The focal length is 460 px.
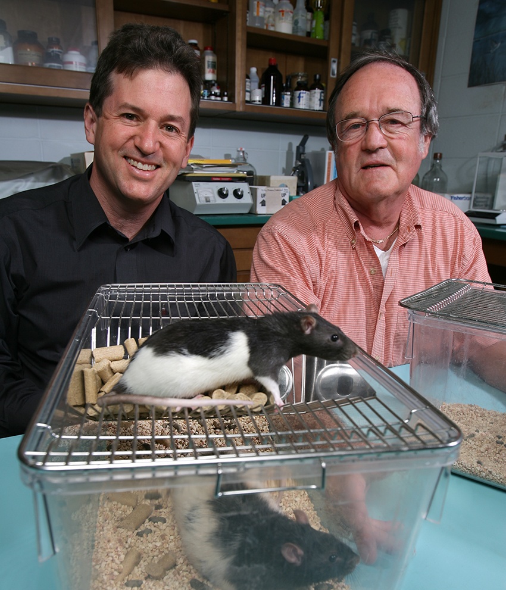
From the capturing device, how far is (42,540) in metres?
0.42

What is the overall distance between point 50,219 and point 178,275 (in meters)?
0.43

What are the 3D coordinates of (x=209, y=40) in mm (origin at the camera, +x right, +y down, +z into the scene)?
(-317, -1848, 3301)

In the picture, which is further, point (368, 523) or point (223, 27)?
point (223, 27)

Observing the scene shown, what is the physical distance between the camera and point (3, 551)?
0.63 meters

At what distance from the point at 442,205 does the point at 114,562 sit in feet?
5.23

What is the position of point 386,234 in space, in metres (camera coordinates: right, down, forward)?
(0.49, -0.22, 1.68)

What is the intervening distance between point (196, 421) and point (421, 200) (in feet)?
4.47

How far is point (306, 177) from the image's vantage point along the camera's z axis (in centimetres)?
346

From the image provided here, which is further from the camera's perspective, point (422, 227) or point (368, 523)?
point (422, 227)

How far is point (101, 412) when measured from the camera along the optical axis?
0.60 meters

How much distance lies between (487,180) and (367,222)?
7.92 ft

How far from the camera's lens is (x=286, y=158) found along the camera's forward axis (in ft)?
12.9

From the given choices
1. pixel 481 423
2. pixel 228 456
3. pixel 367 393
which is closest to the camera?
pixel 228 456

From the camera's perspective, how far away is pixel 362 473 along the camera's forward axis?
478 mm

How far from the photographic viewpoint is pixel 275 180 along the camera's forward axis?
10.2ft

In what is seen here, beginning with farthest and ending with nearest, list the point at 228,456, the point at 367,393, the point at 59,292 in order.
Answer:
the point at 59,292 > the point at 367,393 > the point at 228,456

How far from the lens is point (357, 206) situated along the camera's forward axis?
5.36ft

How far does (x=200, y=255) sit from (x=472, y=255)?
3.21ft

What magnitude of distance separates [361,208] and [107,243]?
0.88 m

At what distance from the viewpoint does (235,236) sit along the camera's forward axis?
2.86m

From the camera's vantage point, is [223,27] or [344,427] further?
[223,27]

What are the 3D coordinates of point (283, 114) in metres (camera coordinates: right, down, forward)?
(0.22, -1.30, 3.27)
